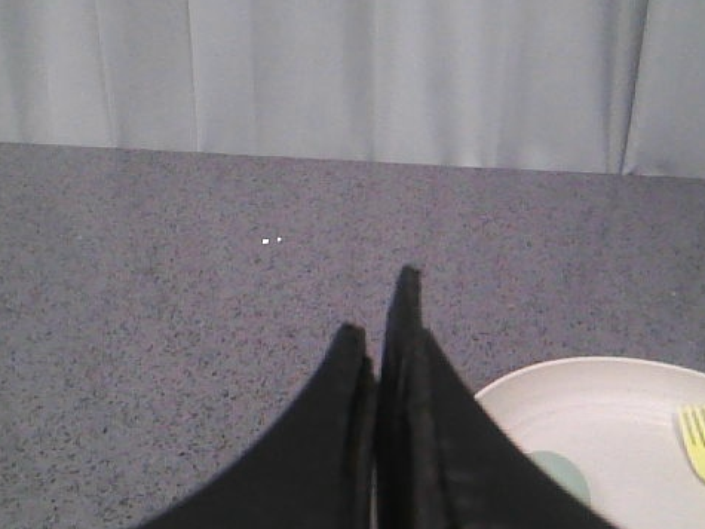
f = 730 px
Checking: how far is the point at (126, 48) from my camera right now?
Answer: 28.4 in
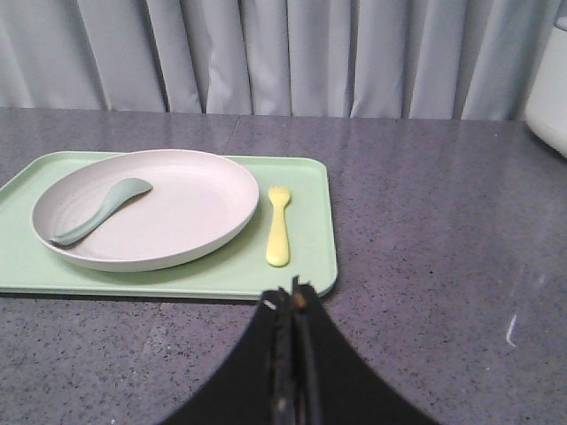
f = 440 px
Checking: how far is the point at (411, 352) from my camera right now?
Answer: 12.7 in
